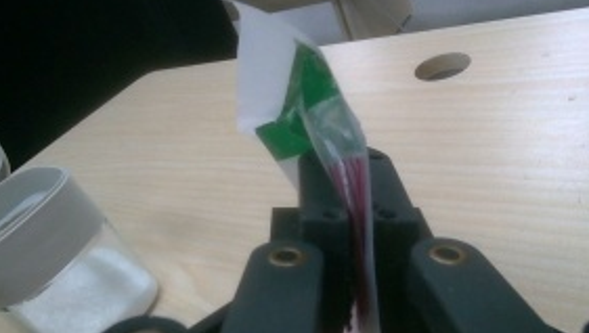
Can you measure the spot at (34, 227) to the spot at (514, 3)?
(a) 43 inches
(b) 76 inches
(b)
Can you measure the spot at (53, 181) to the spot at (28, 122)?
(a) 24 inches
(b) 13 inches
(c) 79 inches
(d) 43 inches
(d)
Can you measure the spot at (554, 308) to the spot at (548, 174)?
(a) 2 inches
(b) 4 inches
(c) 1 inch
(b)
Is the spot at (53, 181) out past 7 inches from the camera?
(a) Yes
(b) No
(a)
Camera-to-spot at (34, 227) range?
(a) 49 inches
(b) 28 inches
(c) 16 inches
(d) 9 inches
(d)
